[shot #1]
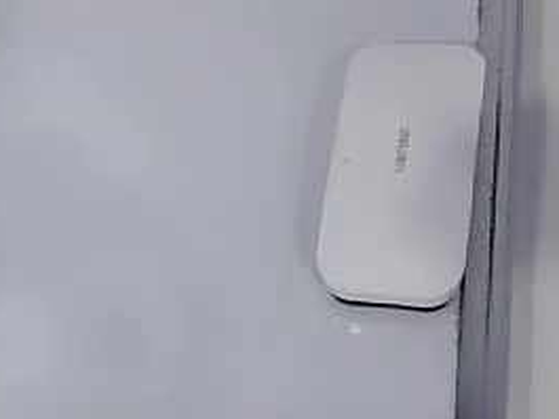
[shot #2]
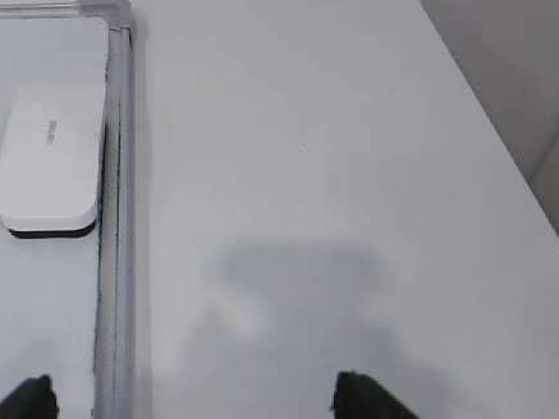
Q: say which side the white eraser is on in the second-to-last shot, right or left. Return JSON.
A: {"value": "right"}
